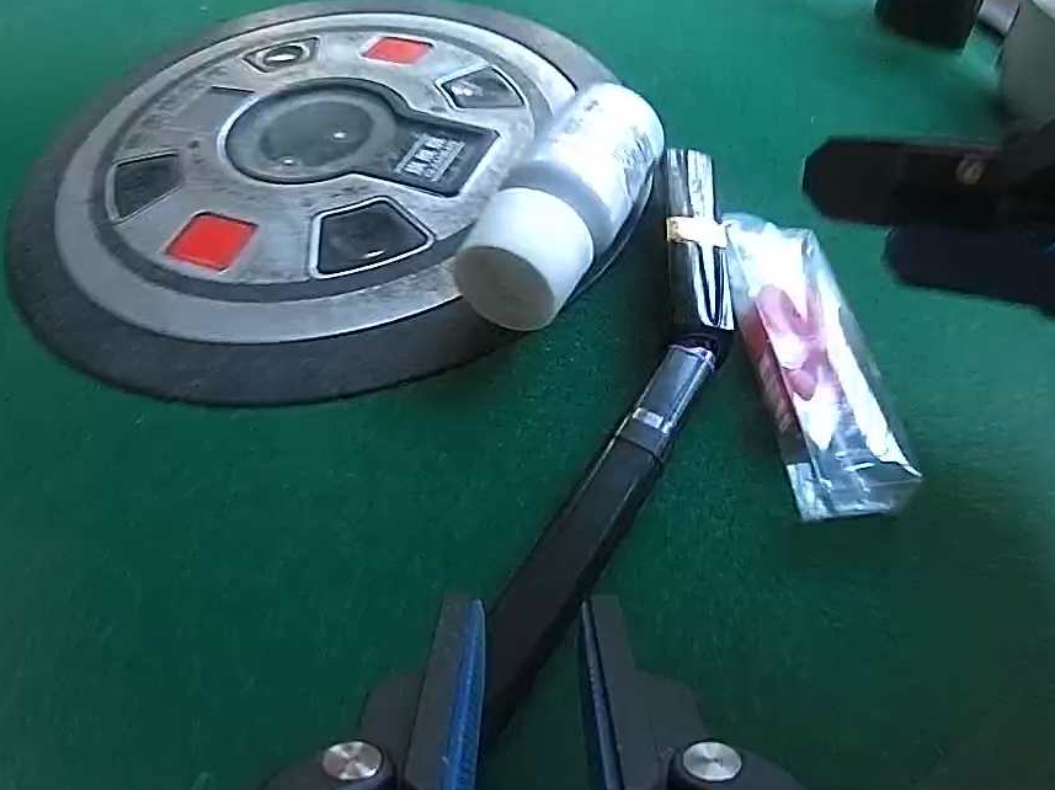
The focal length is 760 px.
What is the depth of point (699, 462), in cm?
17.7
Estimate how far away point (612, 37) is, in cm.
29.7
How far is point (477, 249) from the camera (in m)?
0.176
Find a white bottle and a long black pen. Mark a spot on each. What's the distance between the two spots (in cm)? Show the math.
White bottle: at (574, 201), depth ≈ 18.3 cm
Long black pen: at (598, 484), depth ≈ 15.9 cm
Difference across the image ≈ 6.8 cm
Depth difference = 18.3 - 15.9 = 2.4 cm
Total distance = sqrt(difference across the image^2 + depth difference^2) = sqrt(6.8^2 + 2.4^2) = 7.2 cm
